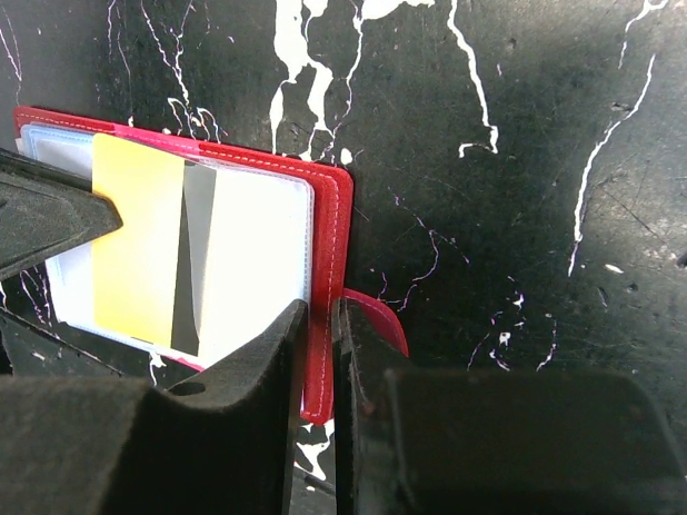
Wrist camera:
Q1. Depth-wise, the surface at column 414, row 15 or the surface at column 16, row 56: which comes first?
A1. surface at column 414, row 15

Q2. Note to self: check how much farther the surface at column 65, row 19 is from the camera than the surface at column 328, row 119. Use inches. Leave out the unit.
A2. 1

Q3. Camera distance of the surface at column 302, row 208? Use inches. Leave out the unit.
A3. 5

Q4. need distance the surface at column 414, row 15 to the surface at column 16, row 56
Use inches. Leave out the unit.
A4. 7

